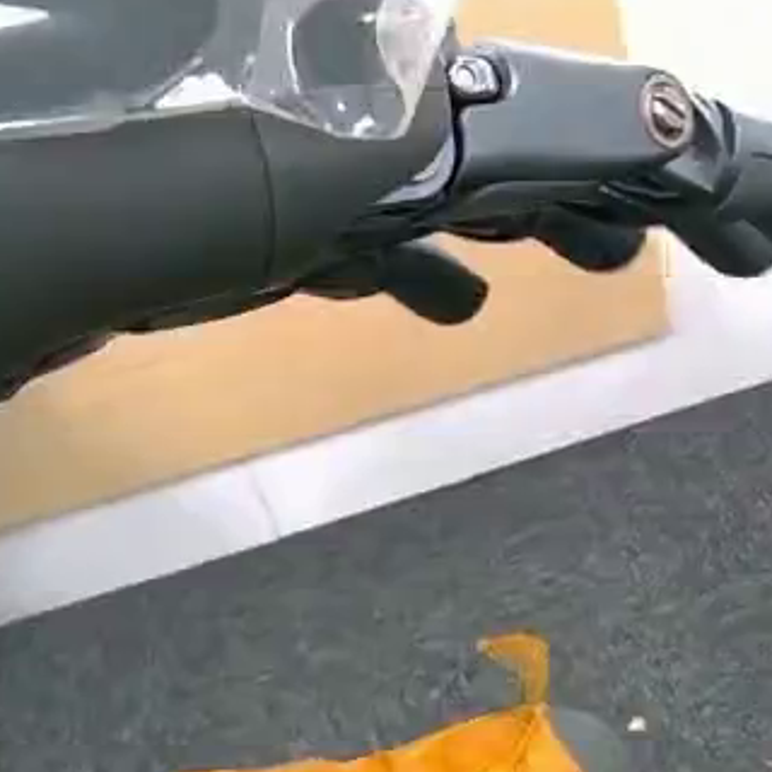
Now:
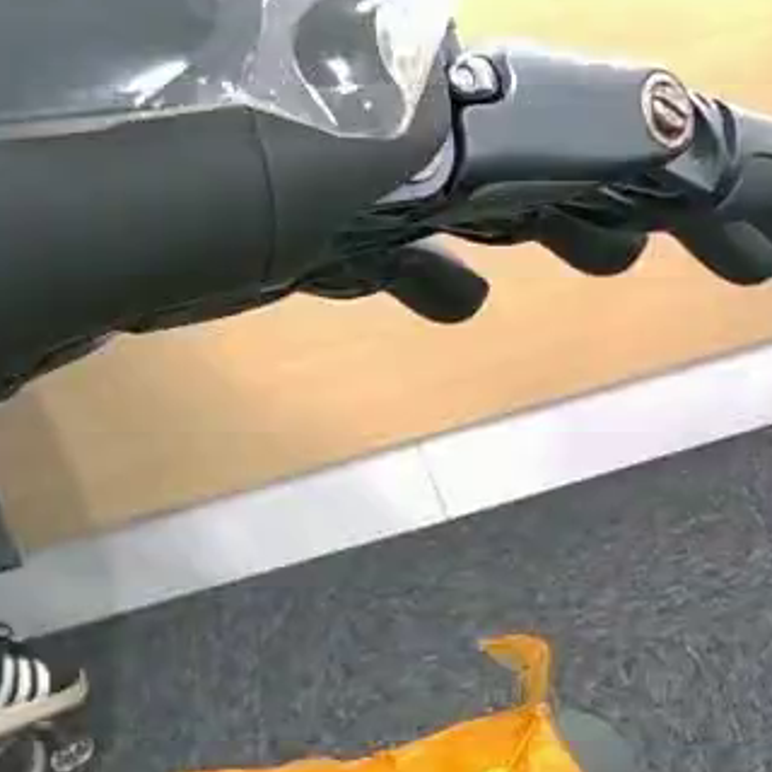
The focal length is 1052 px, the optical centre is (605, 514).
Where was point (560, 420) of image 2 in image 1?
[393, 435]
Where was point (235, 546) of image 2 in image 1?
[48, 573]
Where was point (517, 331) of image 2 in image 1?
[358, 347]
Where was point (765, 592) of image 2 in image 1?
[601, 597]
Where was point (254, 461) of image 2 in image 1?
[69, 484]
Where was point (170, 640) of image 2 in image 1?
out of view
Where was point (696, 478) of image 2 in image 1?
[530, 489]
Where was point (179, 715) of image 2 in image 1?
out of view
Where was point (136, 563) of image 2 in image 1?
out of view
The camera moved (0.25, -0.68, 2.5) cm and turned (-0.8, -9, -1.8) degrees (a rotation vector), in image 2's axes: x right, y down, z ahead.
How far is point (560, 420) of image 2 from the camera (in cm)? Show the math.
Match in image 1: (393, 435)
Lens distortion: small
With the camera's turn undone = (393, 435) rotated by (0.8, 9, 1.8) degrees = (564, 418)
Parallax in x = 564 - 560 = 4 px, too small to triangulate
Estimated depth: about 154.7 cm
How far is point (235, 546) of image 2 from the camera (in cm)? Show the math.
Match in image 1: (48, 573)
Lens distortion: small
With the camera's turn undone = (48, 573) rotated by (0.8, 9, 1.8) degrees = (244, 541)
Parallax in x = 244 - 235 = 9 px, too small to triangulate
Estimated depth: about 165.1 cm
